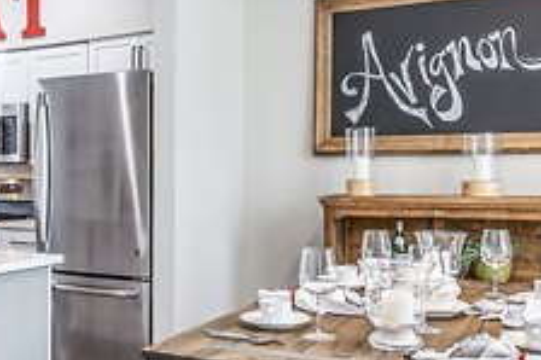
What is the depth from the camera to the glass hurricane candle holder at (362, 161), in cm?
361.9
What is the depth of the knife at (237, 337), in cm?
171.5
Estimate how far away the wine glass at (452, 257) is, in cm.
211.4
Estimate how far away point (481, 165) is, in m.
3.365
